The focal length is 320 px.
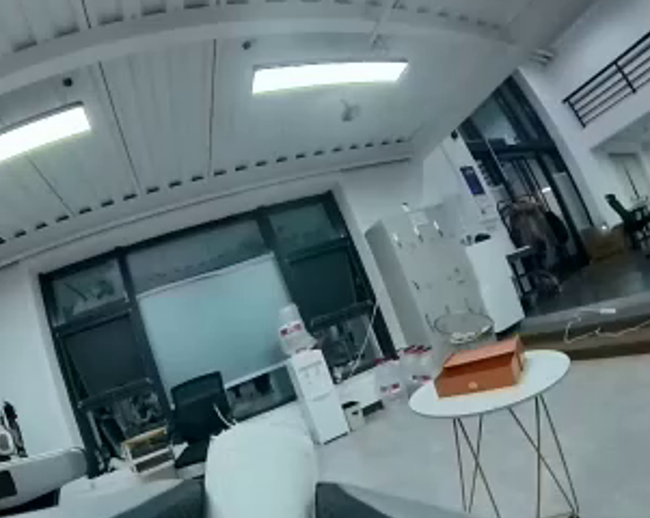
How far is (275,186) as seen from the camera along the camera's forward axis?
371.1cm

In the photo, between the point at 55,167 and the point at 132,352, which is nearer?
the point at 55,167

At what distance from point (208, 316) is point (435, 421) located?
97.53 inches

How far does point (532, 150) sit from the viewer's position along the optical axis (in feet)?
20.80

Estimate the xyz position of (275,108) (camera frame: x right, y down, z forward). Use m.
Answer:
(-0.404, -1.348, 2.864)

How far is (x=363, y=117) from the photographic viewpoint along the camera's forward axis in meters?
3.58

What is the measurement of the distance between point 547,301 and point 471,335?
2.07 meters

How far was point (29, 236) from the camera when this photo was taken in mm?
2560

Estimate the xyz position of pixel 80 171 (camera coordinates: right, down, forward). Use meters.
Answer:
(-2.001, -0.833, 2.316)

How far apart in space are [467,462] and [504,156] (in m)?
5.88

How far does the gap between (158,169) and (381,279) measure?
2.63m

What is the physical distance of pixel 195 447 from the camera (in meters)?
2.15

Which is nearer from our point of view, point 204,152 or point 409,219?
point 204,152

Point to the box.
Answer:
(482,367)

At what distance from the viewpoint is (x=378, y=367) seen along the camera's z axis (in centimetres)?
327.4

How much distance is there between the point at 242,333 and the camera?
11.232ft

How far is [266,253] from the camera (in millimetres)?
3855

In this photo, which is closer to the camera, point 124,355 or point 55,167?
point 55,167
